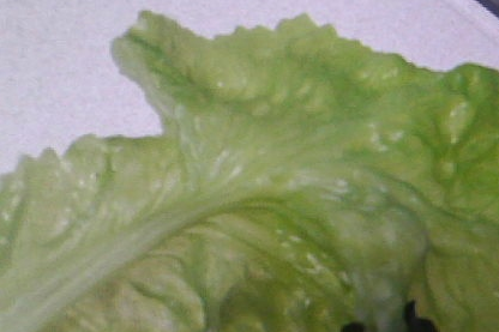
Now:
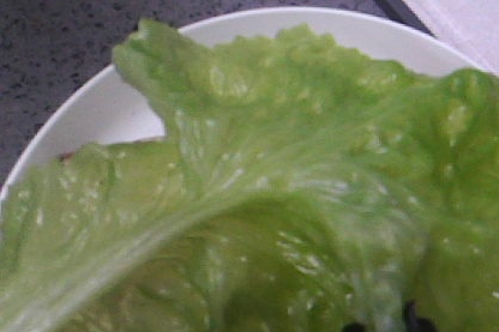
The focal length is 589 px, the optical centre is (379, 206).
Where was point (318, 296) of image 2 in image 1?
moved
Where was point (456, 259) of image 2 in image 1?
moved
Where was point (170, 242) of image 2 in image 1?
moved
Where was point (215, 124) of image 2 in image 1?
moved
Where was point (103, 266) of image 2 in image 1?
moved
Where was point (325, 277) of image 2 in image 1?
moved
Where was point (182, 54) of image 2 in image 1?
moved
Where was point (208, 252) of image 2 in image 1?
moved
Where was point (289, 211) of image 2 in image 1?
moved
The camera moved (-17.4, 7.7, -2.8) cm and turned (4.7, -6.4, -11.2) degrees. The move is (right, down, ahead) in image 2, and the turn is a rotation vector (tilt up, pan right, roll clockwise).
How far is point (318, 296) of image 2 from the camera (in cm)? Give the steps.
Same point in image 1: it moved, so can't triangulate
Depth by eye ≈ 13.3 cm
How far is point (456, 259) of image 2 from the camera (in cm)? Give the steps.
Same point in image 1: it moved, so can't triangulate
Depth by eye ≈ 13.8 cm
